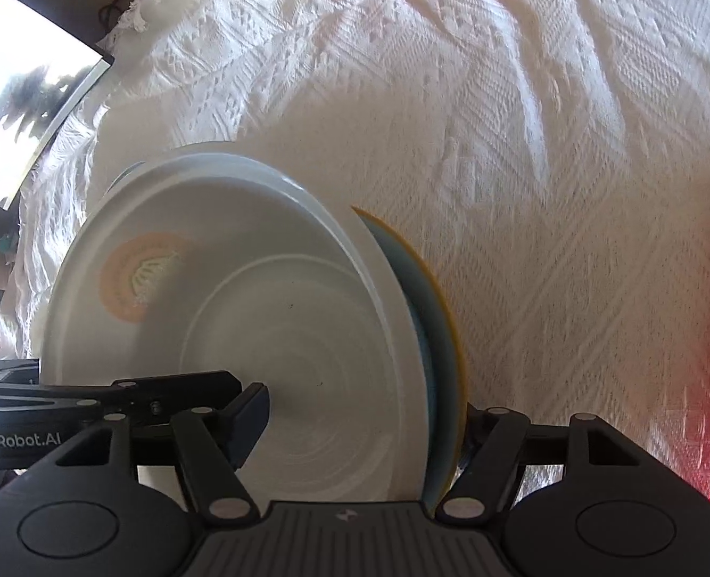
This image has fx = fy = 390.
From this vantage point, how far off is point (36, 213)? (in metres) Return JSON.
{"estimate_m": 0.538}
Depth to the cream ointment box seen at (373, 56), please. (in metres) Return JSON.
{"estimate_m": null}
Give a pixel on a white textured cloth, and its distance along the optical axis in metres. Return JSON.
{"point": [555, 151], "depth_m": 0.161}
How far off is the white bowl seen at (257, 311) from whoever took this picture? (in metres) Return JSON.
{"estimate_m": 0.137}
At what distance from the camera does point (175, 41) appear? (in metres) Return JSON.
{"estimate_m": 0.347}
